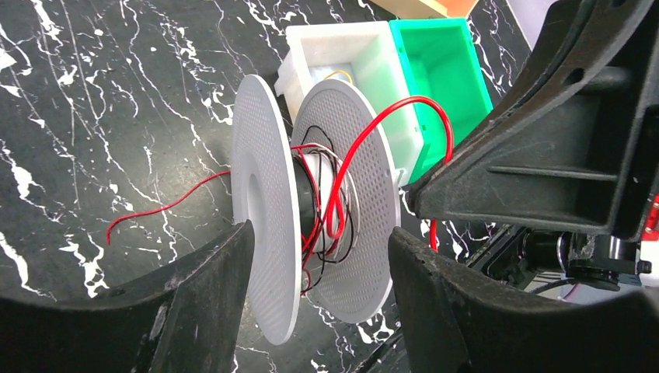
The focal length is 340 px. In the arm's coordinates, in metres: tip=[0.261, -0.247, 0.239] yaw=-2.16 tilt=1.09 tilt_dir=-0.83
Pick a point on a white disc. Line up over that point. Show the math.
White disc: pixel (264, 189)
Going straight down, the gripper lands at: (296, 231)
Gap right in the picture ~ -0.008 m
Gap up in the picture ~ 0.027 m
Picture right, in the arm's axes = (cos(yaw), sin(yaw)) = (cos(-2.16), sin(-2.16)) = (-0.556, -0.831)
Picture up, in the arm's axes = (-sin(yaw), cos(yaw)) = (0.831, -0.556)
Move = gap right * picture right + gap up * picture up = -0.008 * (-0.556, -0.831) + 0.027 * (0.831, -0.556) = (0.027, -0.008) m
New position = tip + move = (0.261, -0.247) + (0.027, -0.008) = (0.288, -0.255) m
Distance to move = sqrt(0.027**2 + (-0.008)**2) = 0.028 m
Lined up before moving (within 0.02 m)? 0.028 >= 0.02, so no
